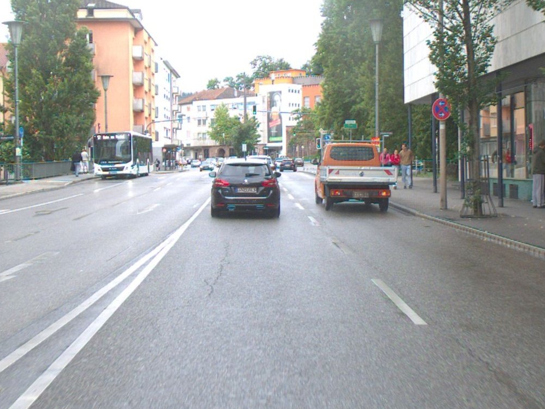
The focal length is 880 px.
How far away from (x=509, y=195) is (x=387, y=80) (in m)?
25.7

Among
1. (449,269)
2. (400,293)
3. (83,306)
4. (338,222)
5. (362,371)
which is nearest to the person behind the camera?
(362,371)

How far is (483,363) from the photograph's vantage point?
6.92 metres

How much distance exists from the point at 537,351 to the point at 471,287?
3508 mm

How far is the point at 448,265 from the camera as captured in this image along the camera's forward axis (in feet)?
42.4

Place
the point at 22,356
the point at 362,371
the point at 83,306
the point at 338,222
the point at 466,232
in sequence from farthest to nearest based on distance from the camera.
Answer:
1. the point at 338,222
2. the point at 466,232
3. the point at 83,306
4. the point at 22,356
5. the point at 362,371

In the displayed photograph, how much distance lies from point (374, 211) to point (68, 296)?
1628 cm

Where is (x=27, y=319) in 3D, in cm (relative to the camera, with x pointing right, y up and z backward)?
(-241, -108, -879)

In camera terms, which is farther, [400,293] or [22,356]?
[400,293]

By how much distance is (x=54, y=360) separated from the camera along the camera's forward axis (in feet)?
22.9

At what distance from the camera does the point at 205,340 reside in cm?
768

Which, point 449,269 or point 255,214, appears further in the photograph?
point 255,214

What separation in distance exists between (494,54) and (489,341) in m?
18.2

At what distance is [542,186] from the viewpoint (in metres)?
23.7

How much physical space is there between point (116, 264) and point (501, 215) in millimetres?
11822

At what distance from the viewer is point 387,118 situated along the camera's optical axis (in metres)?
55.6

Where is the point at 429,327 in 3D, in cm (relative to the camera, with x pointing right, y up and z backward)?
(146, -109, -819)

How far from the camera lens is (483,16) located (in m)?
22.1

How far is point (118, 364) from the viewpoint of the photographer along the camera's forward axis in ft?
22.2

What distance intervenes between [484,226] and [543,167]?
19.0 feet

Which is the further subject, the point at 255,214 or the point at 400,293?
the point at 255,214

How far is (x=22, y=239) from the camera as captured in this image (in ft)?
61.4

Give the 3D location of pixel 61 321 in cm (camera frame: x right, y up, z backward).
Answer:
(-202, -106, -854)
